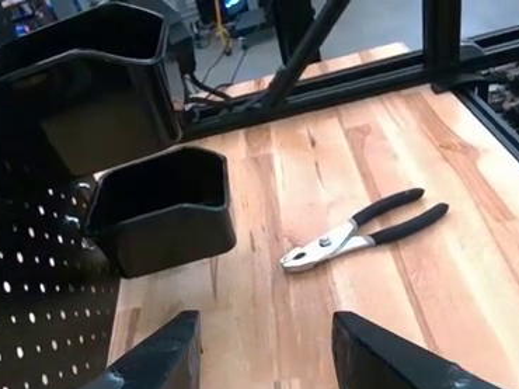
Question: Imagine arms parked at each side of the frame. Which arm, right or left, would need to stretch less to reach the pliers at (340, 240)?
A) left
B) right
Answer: B

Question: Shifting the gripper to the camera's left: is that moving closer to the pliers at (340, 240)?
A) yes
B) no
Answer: B

